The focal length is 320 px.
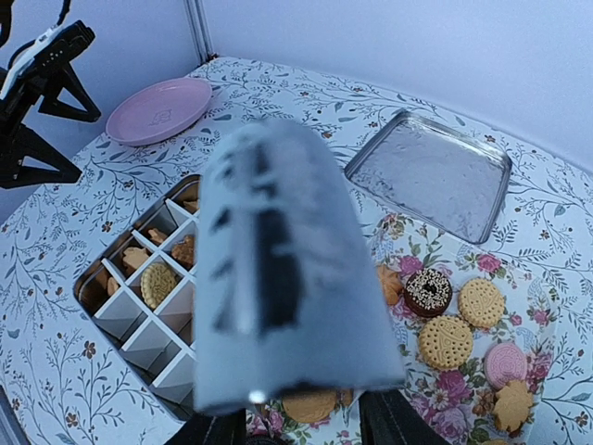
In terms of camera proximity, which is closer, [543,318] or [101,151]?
[543,318]

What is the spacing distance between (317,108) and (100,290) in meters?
0.40

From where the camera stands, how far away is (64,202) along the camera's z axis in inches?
15.59

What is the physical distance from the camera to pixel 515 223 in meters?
0.31

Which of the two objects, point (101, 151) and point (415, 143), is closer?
point (415, 143)

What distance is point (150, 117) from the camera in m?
0.50

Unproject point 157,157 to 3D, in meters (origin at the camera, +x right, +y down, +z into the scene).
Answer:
(-0.210, -0.094, 0.434)

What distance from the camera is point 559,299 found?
0.23 metres

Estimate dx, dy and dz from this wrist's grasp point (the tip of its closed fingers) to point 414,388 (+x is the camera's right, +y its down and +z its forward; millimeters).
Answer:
(93, 83, 124)

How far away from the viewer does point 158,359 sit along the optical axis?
24.3cm

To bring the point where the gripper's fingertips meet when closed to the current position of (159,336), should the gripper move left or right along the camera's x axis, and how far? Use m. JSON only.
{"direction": "left", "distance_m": 0.117}

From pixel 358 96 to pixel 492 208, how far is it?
285mm

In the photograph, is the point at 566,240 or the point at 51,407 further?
the point at 566,240

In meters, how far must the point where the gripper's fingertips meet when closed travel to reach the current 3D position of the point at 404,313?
0.19

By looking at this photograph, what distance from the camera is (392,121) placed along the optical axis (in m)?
0.43

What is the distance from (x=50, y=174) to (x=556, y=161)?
2.133 ft

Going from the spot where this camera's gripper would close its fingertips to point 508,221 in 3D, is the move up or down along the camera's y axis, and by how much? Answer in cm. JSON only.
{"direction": "up", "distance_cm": 5.1}

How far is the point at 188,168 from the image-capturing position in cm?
41.1

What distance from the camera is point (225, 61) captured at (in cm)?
64.1

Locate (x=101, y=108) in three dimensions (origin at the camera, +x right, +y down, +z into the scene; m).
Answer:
(-0.406, -0.232, 0.539)

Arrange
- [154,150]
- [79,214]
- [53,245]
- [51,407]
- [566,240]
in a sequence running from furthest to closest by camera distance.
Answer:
[154,150], [79,214], [53,245], [566,240], [51,407]

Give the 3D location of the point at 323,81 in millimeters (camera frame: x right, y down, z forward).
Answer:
(48, -252, 536)

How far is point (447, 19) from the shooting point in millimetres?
380

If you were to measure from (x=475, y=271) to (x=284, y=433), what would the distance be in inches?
9.11

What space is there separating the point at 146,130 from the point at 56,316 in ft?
1.09

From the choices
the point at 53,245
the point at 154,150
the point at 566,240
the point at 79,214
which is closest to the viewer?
the point at 566,240

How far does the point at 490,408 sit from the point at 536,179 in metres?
0.32
